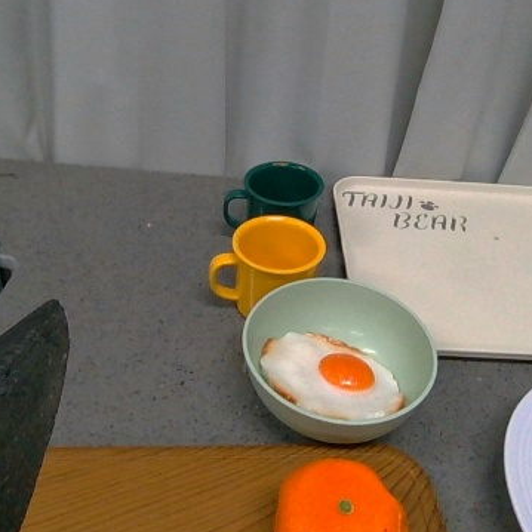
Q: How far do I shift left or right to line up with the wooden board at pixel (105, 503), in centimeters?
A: left: 9.9 cm
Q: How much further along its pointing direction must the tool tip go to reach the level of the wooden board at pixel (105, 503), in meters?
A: roughly 0.138 m
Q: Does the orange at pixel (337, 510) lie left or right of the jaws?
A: right
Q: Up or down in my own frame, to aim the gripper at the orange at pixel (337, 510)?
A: down
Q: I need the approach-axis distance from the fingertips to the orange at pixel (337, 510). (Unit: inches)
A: roughly 4.0 in
